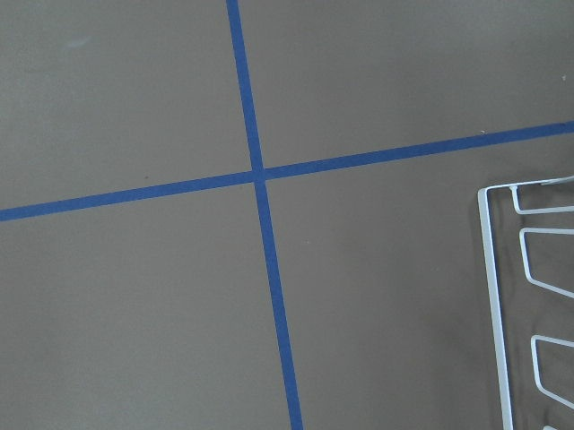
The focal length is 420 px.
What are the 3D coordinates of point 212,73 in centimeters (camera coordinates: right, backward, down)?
(-6.7, -37.1, -12.8)

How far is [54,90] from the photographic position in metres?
0.37

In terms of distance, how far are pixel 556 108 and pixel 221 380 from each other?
1.235ft

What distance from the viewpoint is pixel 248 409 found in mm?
361

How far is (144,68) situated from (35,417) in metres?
0.33

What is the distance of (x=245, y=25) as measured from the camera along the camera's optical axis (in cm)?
37.2

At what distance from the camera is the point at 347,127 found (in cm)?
36.6

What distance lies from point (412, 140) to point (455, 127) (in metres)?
0.04

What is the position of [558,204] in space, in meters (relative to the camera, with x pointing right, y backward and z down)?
(0.234, -0.358, -0.010)

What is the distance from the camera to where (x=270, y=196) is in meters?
0.37

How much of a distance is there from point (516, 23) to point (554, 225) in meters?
0.18

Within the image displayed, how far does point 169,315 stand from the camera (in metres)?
0.36

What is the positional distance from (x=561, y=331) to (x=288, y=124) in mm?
294

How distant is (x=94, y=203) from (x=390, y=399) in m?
0.31

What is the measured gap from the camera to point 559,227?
0.36 metres

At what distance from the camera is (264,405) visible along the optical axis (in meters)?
0.36

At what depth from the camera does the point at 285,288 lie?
0.36 m

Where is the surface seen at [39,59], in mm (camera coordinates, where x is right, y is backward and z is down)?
(-225, -375, -143)
